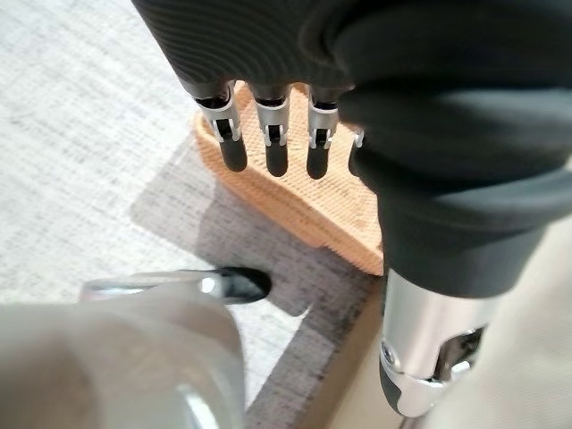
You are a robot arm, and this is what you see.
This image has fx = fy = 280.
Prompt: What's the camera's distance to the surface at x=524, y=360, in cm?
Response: I'd say 30.0cm.

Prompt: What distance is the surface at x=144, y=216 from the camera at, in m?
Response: Approximately 0.523m.

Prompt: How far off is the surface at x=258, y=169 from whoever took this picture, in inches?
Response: Looks like 14.4in.

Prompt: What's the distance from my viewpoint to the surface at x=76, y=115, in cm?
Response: Looks like 51.8cm.

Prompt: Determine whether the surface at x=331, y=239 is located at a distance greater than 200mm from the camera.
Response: yep

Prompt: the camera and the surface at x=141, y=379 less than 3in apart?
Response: nope

